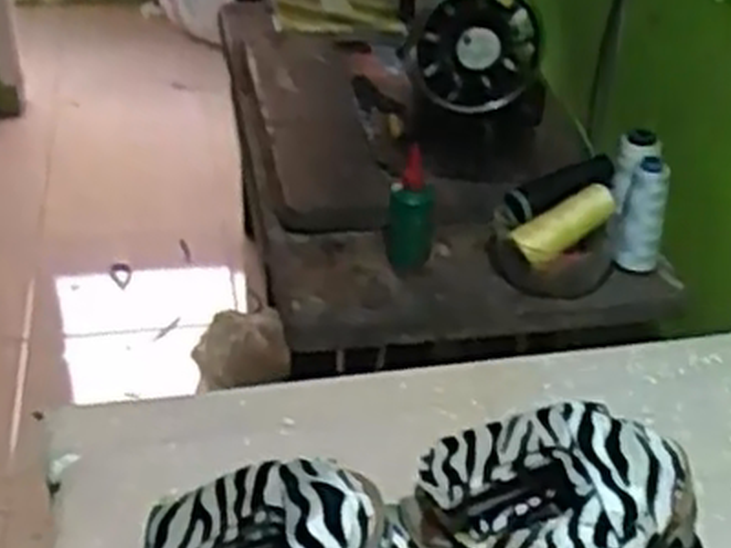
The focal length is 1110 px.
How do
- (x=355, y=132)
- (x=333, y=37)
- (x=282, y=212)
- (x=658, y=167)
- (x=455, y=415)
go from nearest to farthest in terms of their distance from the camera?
(x=455, y=415)
(x=658, y=167)
(x=282, y=212)
(x=355, y=132)
(x=333, y=37)

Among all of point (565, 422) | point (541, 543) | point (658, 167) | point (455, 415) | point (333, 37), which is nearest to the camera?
point (541, 543)

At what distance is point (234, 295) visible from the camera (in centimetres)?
261.3

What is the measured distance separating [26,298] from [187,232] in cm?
38.7

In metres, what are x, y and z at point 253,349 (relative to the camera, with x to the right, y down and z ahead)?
(-0.191, 0.131, 1.945)

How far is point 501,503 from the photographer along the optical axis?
0.74 m

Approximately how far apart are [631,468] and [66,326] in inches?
79.39

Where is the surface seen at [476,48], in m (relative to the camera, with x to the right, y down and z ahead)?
(0.110, -0.223, 1.095)

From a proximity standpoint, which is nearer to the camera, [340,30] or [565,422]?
[565,422]

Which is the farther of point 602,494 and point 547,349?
point 547,349

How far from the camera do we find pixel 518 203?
40.68 inches

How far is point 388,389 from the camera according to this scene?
91.3cm

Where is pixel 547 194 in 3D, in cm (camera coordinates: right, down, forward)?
(17.7, -7.7, 106.8)

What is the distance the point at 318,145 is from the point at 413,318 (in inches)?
12.12

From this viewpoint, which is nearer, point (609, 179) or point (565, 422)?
point (565, 422)

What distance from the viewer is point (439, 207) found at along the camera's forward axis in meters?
1.12

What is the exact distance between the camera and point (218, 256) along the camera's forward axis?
8.751ft

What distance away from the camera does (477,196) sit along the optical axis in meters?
1.12

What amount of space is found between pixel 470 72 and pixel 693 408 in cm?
42.3

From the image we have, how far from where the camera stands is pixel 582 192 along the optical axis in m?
1.04

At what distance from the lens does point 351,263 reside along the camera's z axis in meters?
1.10

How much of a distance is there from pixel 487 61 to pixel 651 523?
1.855 ft

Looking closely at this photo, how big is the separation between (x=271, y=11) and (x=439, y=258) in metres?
0.62
